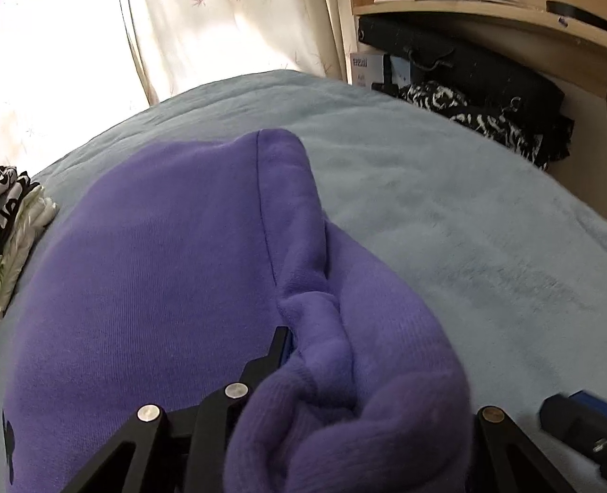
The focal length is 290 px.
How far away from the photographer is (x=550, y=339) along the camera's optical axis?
0.132 meters

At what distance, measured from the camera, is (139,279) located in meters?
0.129

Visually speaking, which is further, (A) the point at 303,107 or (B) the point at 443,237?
(A) the point at 303,107

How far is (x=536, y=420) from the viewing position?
0.101 m

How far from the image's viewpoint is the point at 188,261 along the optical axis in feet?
0.449

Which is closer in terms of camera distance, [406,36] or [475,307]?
[475,307]

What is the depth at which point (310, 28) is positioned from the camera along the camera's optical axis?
2.969 ft

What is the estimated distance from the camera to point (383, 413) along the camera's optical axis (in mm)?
58

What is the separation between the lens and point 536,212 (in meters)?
0.226

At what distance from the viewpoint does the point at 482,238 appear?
0.213m

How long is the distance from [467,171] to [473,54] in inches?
22.49

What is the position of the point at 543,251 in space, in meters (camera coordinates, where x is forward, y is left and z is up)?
(0.187, -0.205, -0.001)

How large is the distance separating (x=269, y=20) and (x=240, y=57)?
0.199 metres

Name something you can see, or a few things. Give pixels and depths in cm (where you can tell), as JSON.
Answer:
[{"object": "bed", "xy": [484, 238], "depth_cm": 21.4}, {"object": "sweatshirt", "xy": [168, 275], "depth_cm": 13.2}, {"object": "shelf", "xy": [531, 16]}, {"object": "long case", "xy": [460, 63], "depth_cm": 59.7}]

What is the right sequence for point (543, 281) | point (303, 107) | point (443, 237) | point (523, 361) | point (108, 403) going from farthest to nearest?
point (303, 107) > point (443, 237) > point (543, 281) > point (523, 361) > point (108, 403)

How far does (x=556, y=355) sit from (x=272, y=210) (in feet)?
0.650

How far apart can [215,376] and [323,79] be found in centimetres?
85.2

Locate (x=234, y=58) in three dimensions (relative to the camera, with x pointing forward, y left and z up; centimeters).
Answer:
(99.3, 29.0, 77.5)
